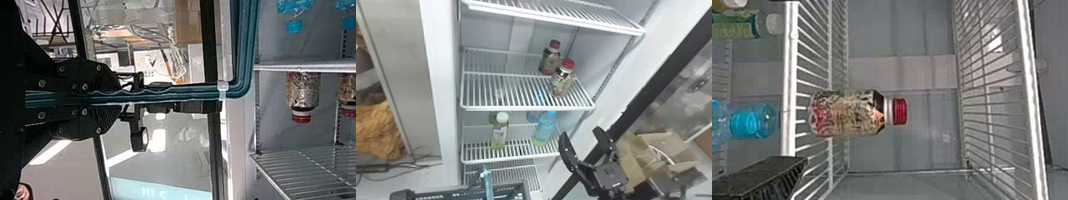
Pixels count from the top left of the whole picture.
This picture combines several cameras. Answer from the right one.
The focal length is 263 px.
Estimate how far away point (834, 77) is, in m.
0.572
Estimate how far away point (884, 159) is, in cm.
62.0
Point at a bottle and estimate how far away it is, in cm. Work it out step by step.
Location: (847, 114)
Endpoints: (809, 114), (906, 111)
Size in pixels = √((906 − 809)² + (114 − 111)²) = 97 px
Real size ≈ 13.0 cm
Depth = focal length × real size ÷ size in pixels = 263 × 13.0 ÷ 97 = 35.2 cm
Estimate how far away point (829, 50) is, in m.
0.470
